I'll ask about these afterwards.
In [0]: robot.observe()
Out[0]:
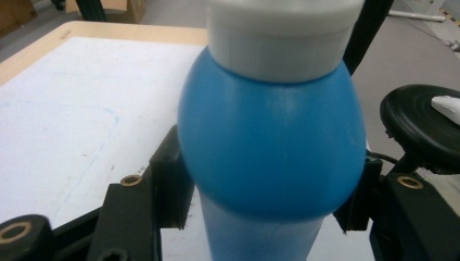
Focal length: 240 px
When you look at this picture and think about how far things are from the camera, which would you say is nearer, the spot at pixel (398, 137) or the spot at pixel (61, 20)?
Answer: the spot at pixel (398, 137)
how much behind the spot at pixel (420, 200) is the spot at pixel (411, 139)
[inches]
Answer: 19.8 inches
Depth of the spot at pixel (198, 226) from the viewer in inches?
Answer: 7.9 inches
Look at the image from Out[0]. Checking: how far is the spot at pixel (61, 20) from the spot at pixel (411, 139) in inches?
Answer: 110.3 inches
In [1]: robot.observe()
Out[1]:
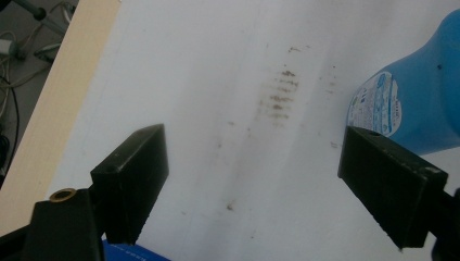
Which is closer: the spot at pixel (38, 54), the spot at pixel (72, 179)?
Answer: the spot at pixel (72, 179)
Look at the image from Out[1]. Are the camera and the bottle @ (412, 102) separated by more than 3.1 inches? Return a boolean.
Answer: true
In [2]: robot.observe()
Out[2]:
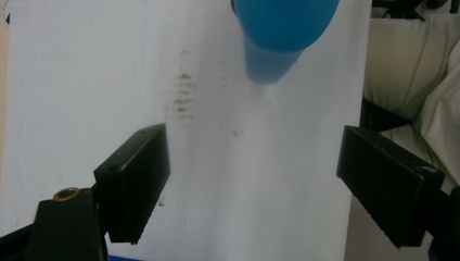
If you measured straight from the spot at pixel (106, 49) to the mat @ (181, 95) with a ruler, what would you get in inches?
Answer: 5.0 inches
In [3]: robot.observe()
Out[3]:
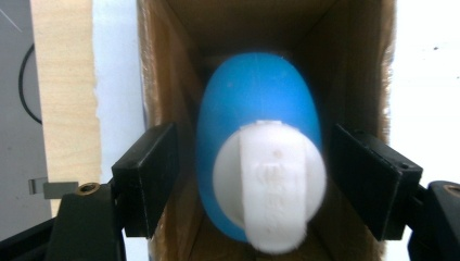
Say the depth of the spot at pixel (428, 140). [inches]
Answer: 10.0 inches
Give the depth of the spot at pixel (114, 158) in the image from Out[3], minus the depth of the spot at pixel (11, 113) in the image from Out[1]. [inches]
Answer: -36.6 inches
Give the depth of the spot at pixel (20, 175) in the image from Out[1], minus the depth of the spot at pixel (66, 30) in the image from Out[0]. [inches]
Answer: -7.0 inches
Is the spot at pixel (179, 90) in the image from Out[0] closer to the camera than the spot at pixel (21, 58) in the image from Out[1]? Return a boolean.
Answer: true
